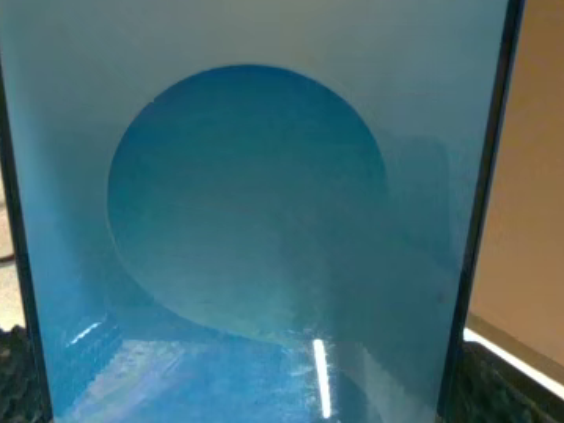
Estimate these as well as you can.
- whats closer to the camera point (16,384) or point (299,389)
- Point (16,384).
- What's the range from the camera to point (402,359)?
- 9.7 centimetres.
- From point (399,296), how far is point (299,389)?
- 2.6 centimetres.
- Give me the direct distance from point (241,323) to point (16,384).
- 3.7 centimetres.
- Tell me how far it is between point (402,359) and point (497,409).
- 1.7 centimetres.
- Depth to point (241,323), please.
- 9.1 centimetres.
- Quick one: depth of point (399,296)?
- 9.2 centimetres.
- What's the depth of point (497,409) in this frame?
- 8.6 centimetres.
